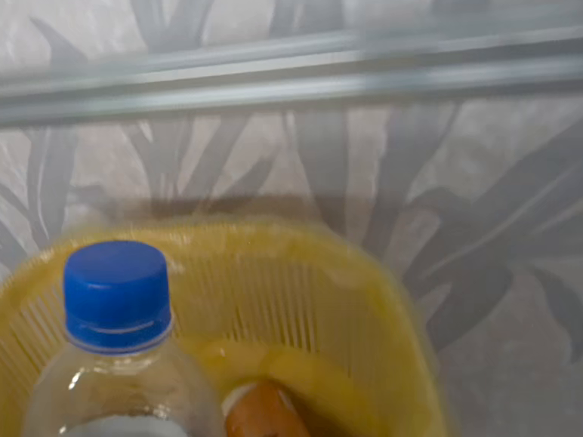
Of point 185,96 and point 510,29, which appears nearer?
point 510,29

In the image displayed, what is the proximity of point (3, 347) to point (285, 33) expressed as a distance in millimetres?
254

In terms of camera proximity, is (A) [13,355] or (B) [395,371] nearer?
(B) [395,371]

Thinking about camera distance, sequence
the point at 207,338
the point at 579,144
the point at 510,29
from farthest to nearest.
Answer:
the point at 207,338 → the point at 579,144 → the point at 510,29

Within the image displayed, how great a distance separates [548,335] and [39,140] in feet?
1.292

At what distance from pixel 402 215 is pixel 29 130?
281 mm

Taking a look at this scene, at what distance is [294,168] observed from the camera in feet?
1.220

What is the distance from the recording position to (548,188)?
36.6 cm

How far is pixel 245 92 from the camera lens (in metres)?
0.295

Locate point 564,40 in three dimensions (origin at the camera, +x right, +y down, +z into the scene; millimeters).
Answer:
(109, -74, 271)

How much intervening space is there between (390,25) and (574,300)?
0.227 meters

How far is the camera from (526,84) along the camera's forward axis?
28.2 cm

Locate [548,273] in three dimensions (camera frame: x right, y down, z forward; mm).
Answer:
(151, 30, 411)

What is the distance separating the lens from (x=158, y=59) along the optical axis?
29.7cm

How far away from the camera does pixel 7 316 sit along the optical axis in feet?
0.989

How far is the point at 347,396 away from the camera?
0.371 metres

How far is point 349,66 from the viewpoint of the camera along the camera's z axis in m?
0.285

